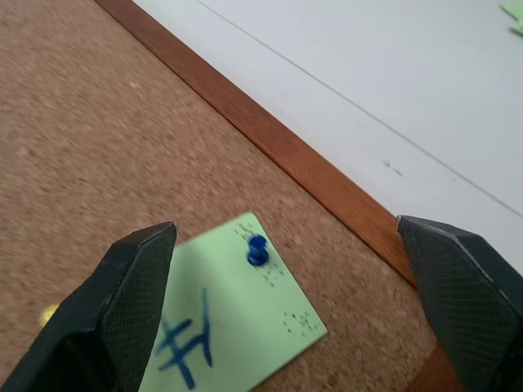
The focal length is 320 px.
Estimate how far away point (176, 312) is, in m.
0.10
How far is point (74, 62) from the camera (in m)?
0.17
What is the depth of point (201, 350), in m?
0.10
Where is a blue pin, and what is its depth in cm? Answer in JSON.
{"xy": [257, 251], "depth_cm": 11.3}
